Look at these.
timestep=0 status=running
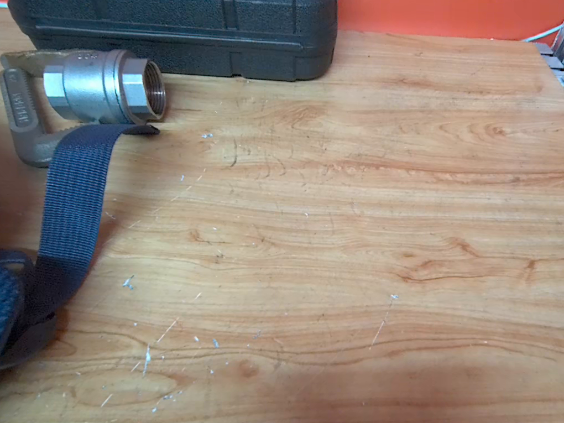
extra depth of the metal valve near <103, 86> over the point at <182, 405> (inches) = 3.8
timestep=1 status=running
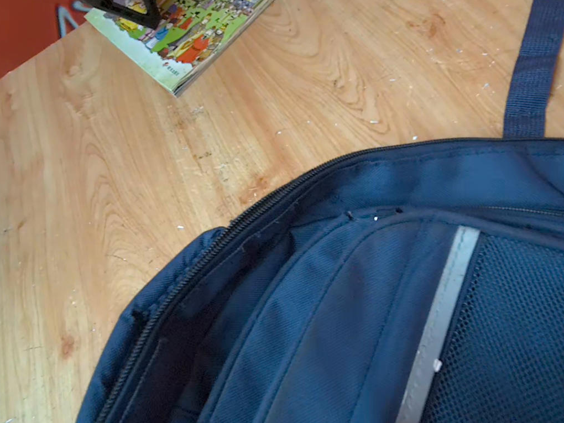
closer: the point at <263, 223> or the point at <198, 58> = point at <263, 223>
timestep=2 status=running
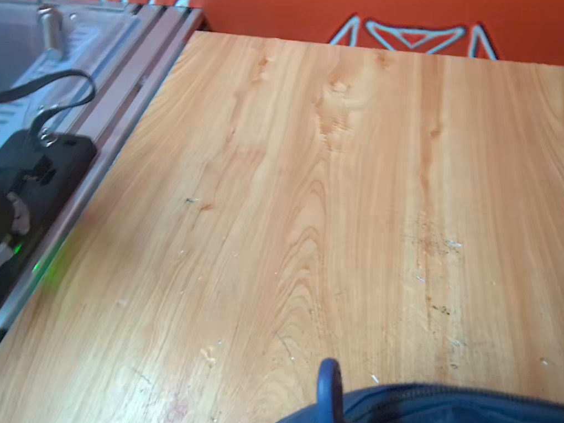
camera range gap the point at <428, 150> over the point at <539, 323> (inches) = 3.7
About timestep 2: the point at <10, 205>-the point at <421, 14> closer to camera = point at <10, 205>
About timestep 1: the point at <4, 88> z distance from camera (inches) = 18.8
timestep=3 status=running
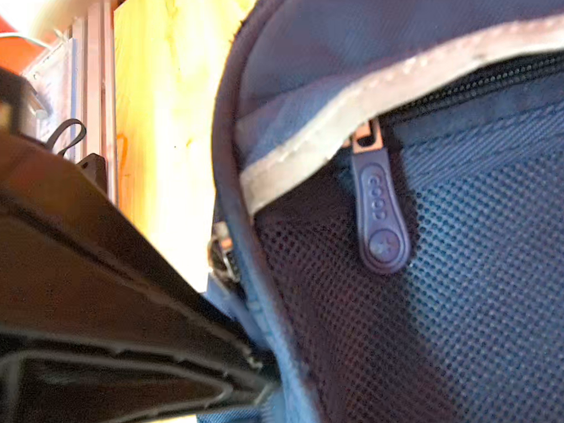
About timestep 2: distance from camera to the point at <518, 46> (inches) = 15.6
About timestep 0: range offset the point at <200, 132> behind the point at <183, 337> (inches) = 4.1
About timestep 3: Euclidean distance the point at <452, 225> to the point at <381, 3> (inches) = 2.1
